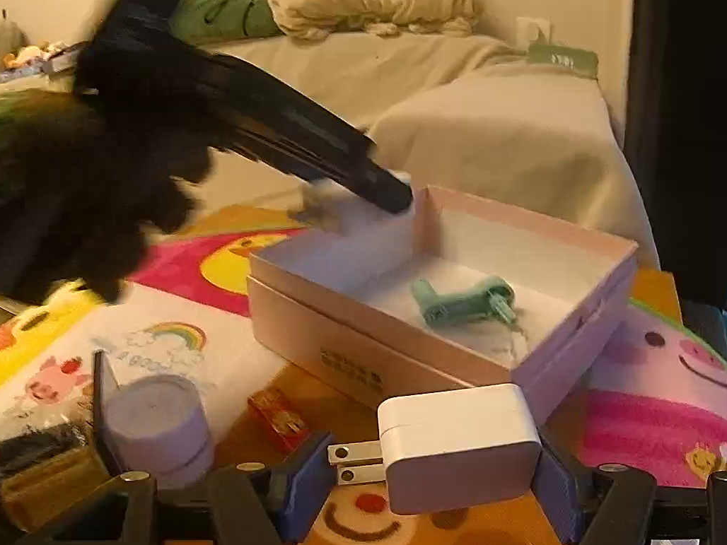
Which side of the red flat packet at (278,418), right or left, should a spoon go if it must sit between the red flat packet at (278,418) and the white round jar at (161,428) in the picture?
left

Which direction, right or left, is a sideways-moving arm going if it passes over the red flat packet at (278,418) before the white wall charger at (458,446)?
right

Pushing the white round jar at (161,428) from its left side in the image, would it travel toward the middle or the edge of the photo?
the middle

